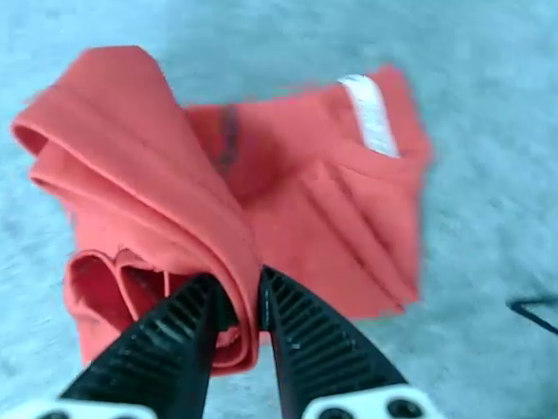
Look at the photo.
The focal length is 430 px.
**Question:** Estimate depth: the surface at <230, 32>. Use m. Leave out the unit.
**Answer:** 0.214

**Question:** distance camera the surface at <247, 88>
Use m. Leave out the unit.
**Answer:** 0.220

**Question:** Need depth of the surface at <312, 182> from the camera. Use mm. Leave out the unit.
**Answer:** 213

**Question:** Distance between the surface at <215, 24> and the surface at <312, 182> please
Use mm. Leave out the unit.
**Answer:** 92

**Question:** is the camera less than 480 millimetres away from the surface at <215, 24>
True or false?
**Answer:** True.

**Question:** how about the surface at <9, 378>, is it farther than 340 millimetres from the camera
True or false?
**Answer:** False.

